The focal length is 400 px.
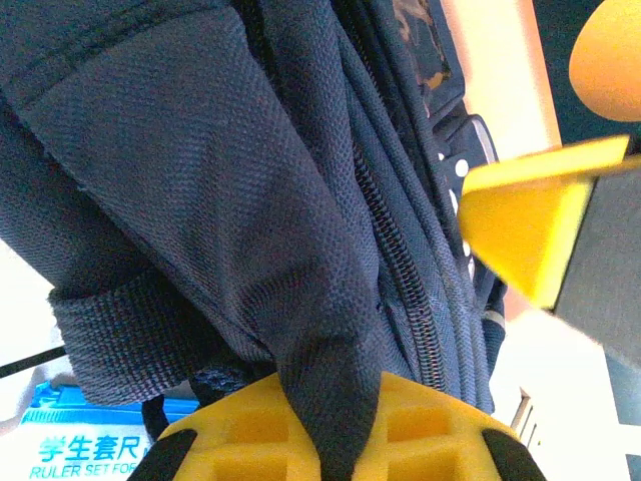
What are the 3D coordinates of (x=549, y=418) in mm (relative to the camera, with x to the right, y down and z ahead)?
(373, 284, 634)

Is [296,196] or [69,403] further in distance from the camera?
[69,403]

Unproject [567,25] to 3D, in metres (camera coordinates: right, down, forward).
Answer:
(0.345, -0.301, 0.543)

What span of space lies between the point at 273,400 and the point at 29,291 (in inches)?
4.72

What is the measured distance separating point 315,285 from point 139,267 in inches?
1.73

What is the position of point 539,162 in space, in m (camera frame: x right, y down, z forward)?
(0.091, -0.033, 0.163)

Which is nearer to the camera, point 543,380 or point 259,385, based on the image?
point 259,385

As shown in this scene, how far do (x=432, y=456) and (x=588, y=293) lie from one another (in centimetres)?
6.5

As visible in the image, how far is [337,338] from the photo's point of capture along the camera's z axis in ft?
0.218

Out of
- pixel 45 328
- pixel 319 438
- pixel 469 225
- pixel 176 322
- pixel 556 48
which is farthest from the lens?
pixel 556 48

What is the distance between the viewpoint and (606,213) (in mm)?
90

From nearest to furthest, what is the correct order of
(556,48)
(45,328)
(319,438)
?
(319,438) → (45,328) → (556,48)

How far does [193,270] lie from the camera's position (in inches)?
3.05

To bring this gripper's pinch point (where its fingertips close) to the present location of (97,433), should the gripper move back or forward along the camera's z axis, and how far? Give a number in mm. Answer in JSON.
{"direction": "forward", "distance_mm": 59}

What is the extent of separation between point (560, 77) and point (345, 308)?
64.4 cm

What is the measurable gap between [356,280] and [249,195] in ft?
0.078

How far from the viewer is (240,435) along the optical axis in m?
0.068

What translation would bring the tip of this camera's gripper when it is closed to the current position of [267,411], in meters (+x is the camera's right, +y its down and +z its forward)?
(-0.011, -0.004, -0.022)

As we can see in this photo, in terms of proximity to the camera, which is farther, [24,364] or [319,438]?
[24,364]

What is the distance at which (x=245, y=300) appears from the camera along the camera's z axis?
7.5cm

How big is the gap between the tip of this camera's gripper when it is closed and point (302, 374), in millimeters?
28

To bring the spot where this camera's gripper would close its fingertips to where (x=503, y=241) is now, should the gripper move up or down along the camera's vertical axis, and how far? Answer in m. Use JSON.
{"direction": "up", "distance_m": 0.035}

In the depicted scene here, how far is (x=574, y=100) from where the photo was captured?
0.551 m

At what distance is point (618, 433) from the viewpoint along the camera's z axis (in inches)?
22.90

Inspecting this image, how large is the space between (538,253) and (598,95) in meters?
0.580

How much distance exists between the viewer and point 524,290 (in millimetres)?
106

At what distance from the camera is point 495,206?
113mm
